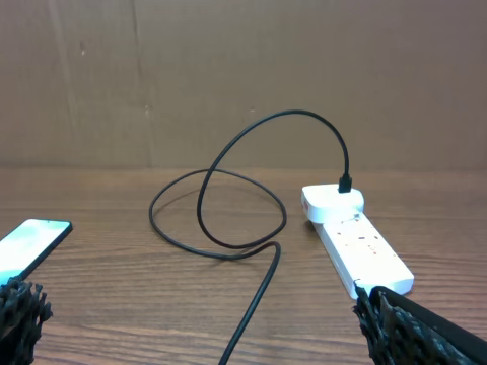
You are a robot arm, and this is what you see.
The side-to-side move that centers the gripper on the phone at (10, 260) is 23.6 cm left.
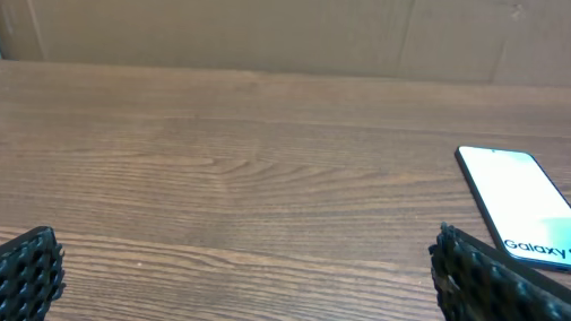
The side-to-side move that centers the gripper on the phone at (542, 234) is 25.4 cm right.
